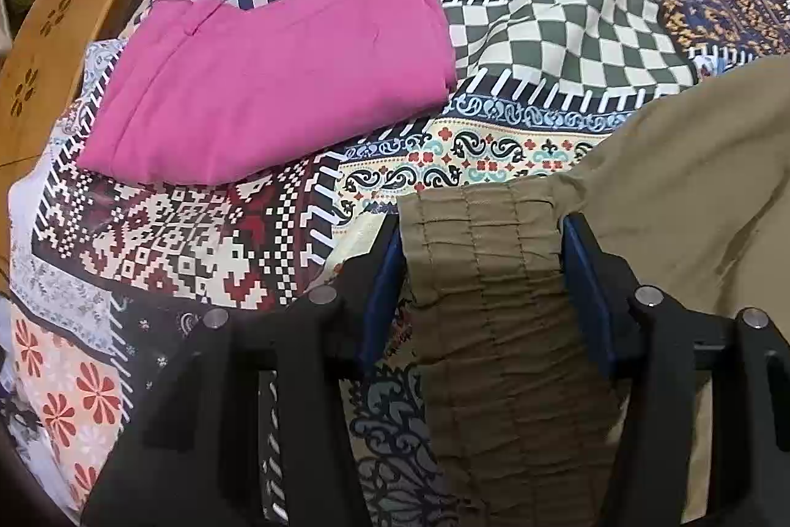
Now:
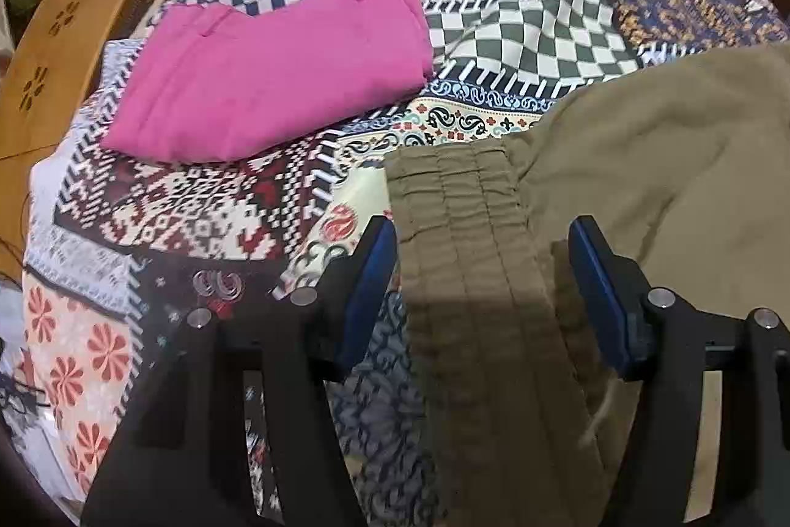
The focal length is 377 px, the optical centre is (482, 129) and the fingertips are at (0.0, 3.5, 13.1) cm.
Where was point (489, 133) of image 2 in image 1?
[528, 160]
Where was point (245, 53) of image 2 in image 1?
[235, 55]
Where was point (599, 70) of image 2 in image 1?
[650, 77]
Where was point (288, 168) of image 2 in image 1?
[280, 201]
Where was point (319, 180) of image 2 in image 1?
[317, 219]
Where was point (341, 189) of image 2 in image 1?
[345, 232]
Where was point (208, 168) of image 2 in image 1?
[193, 189]
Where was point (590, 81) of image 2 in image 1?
[642, 92]
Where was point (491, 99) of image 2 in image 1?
[529, 117]
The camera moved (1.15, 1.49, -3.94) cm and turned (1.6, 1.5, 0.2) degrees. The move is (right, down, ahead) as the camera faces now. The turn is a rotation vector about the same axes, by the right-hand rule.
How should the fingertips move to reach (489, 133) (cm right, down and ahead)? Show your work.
Same point in image 1: (528, 160)
Lens distortion: small
With the camera's turn undone = (528, 160) rotated by (-1.6, -1.5, -0.2) degrees = (518, 170)
Shift in y = 170 - 133 = 37 px
Pixels from centre = 170 - 129 = 41 px
Depth = (focal length * move down - pixels from centre * move ahead) / shift = (377 * 1.49 - 41 * (-3.94)) / 37 = (561.73 - (-161.54)) / 37 = 723.27 / 37 = 19.5 cm
Right of the camera = (x - centre x) * depth / focal length = (489 - 482) * 19.5 / 377 = 0.4 cm
Down from the camera = (y - centre y) * depth / focal length = (133 - 129) * 19.5 / 377 = 0.2 cm
From the fingertips = (right, down, depth) - fingertips = (0.4, 0.2, 19.5) - (0.0, 3.5, 13.1) = (0.4, -3.3, 6.4) cm
Between the fingers? no
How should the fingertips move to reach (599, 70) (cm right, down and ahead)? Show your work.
Same point in image 1: (650, 77)
Lens distortion: too large to triangulate
Depth: about 23.7 cm
Right of the camera: about 7.7 cm
Down from the camera: about -3.9 cm
From the fingertips = (right, down, depth) - fingertips = (7.7, -3.9, 23.7) - (0.0, 3.5, 13.1) = (7.7, -7.4, 10.6) cm
Between the fingers? no
